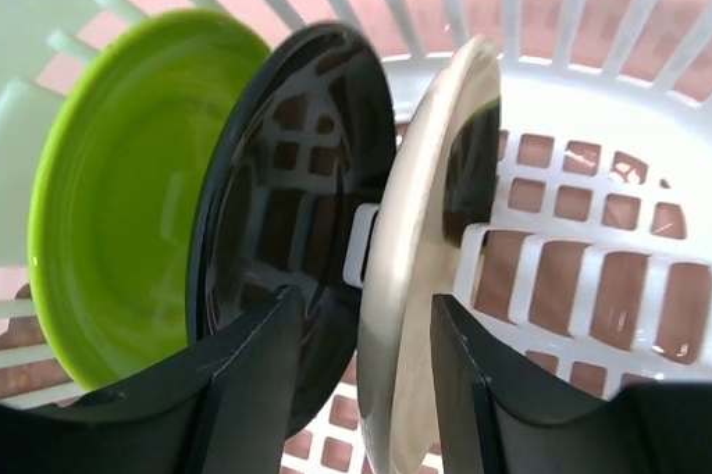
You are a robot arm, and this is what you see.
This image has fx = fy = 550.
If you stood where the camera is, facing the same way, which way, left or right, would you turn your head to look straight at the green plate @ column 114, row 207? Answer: Left
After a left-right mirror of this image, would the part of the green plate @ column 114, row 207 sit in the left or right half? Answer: Right
